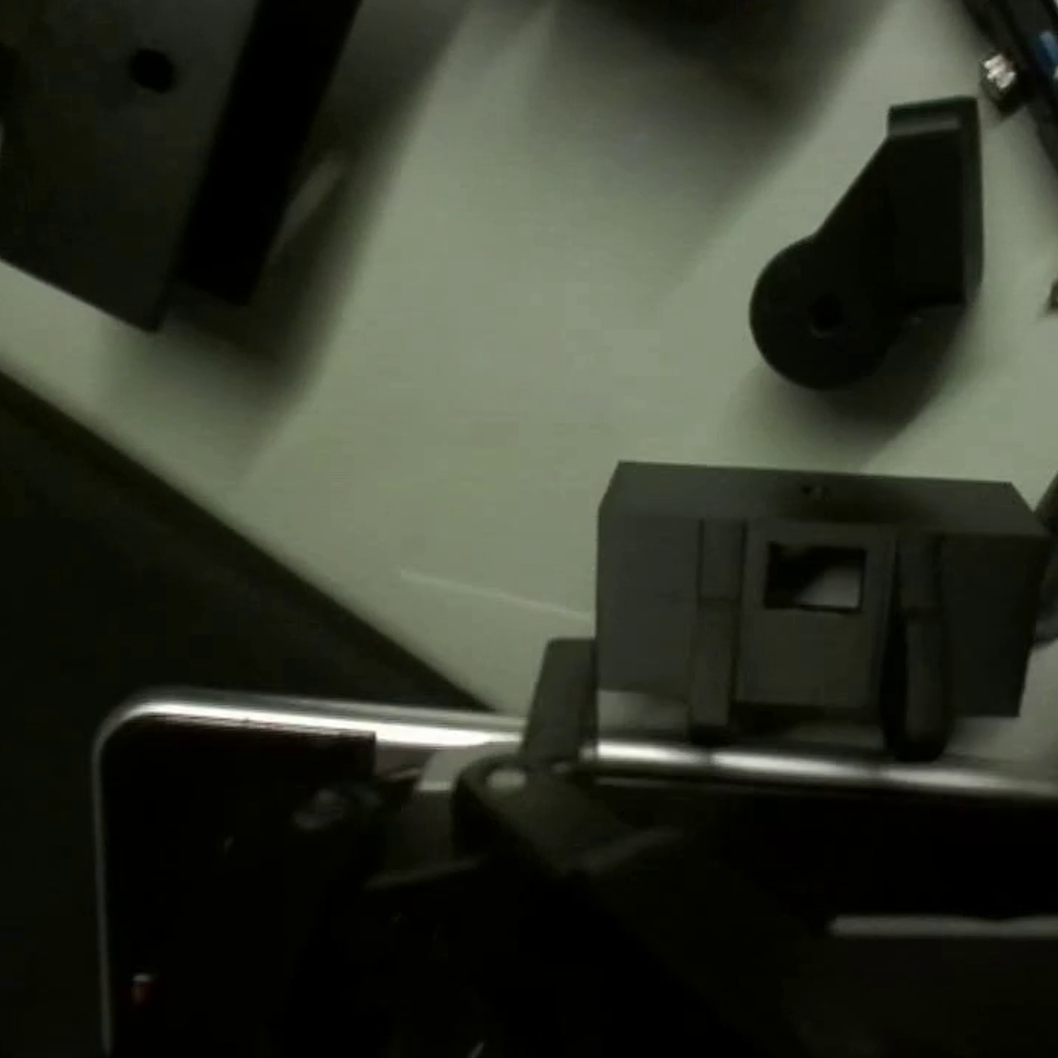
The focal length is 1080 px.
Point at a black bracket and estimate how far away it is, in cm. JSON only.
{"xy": [888, 243], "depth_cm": 16.3}
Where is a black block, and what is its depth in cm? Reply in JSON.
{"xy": [814, 661], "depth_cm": 15.9}
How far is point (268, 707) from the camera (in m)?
0.20
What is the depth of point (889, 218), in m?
0.16
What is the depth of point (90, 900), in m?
0.23
